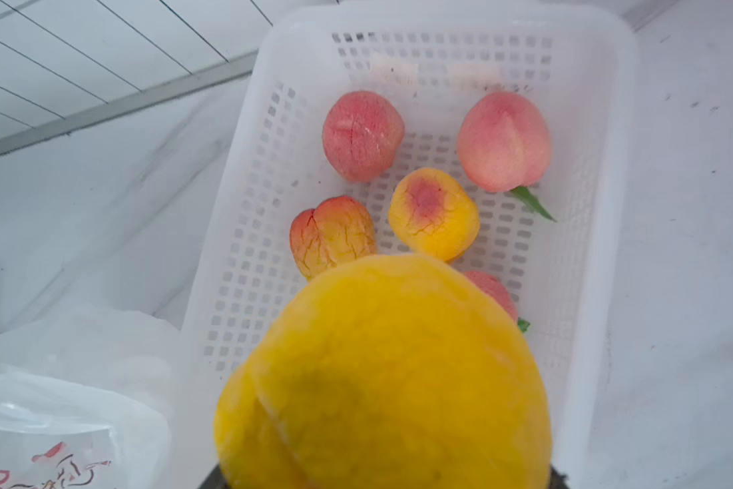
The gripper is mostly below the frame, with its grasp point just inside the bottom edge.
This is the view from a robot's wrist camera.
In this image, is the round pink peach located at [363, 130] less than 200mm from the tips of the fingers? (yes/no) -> no
